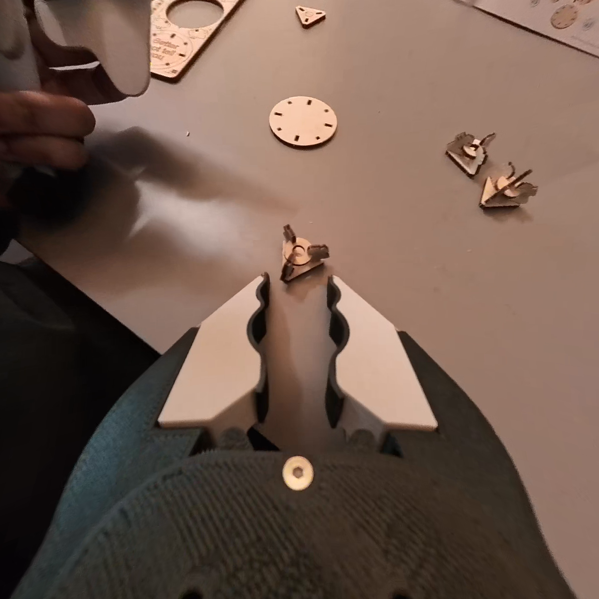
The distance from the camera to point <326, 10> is 9.9 inches.
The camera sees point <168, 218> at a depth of 6.6 inches.
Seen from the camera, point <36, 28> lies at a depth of 5.5 inches.
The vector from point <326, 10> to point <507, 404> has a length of 14.7 inches.
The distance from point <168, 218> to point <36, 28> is 4.5 inches.
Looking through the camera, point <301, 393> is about 5.4 inches away.
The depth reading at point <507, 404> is 5.5 inches.
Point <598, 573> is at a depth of 4.6 inches.
